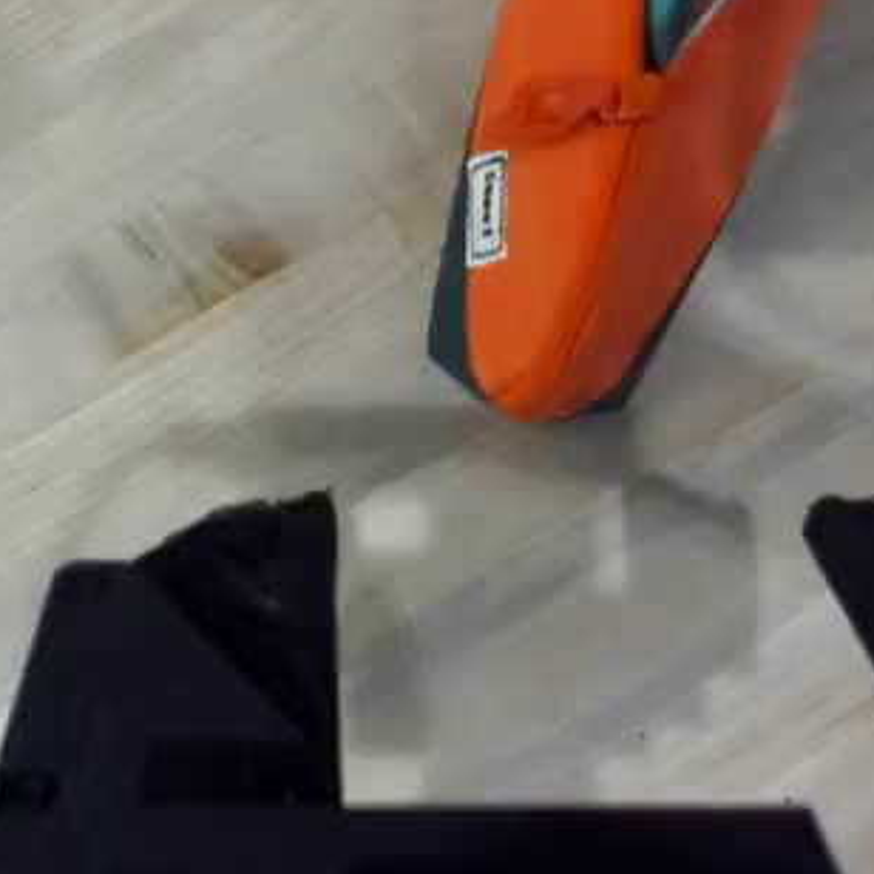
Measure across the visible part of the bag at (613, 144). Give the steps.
Actual size ≈ 9.4 cm
Endpoints: (478, 91), (739, 194)
Apparent size = sqrt((739 - 478)^2 + (194 - 91)^2) = 281 px
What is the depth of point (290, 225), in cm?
39.0
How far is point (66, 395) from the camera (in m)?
0.387
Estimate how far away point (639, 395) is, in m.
0.386
